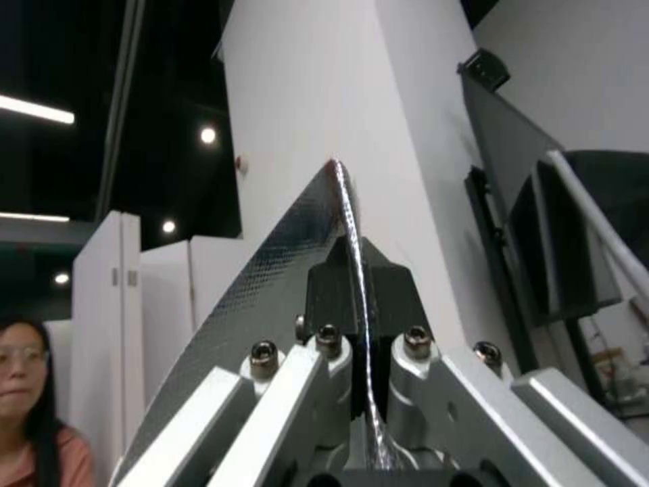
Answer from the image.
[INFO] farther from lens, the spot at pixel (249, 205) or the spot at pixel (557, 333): The spot at pixel (249, 205).
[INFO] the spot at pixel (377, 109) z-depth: 1.23m.
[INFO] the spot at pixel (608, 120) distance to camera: 2.24m.
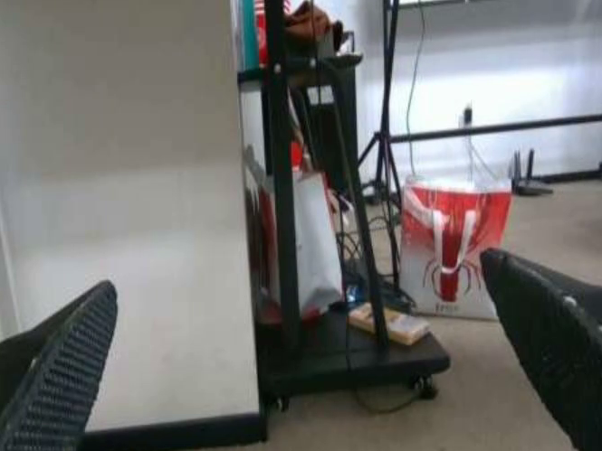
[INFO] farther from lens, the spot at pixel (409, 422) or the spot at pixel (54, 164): The spot at pixel (409, 422).
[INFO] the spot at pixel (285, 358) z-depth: 1.04m.
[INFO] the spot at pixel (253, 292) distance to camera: 0.92m.
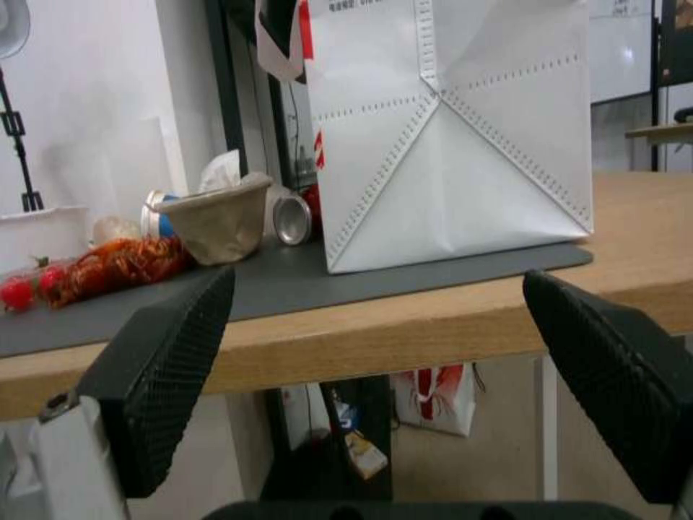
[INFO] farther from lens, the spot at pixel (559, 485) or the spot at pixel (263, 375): The spot at pixel (559, 485).
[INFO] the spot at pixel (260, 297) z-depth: 0.28m.
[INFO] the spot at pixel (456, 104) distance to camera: 0.26m.
